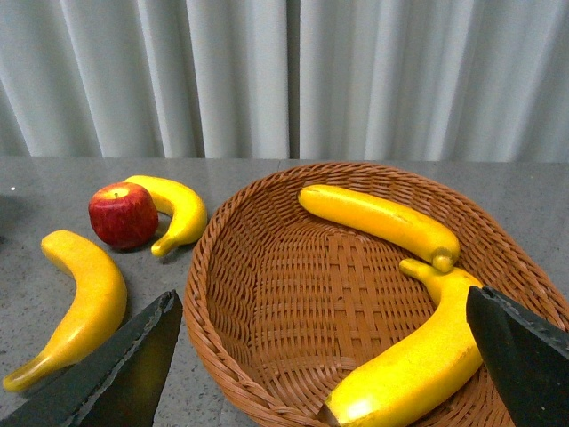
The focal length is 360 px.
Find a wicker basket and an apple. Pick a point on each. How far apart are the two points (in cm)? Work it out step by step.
Wicker basket: pixel (297, 297), depth ≈ 30.9 cm
Apple: pixel (123, 213), depth ≈ 36.2 cm
Gap across the image ≈ 19.1 cm
Depth gap = 36.2 - 30.9 = 5.3 cm
Straight-line distance = sqrt(gap across the image^2 + depth gap^2) = sqrt(19.1^2 + 5.3^2) = 19.8 cm
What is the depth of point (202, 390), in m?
0.25
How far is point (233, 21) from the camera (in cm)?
56.1
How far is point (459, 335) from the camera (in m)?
0.22
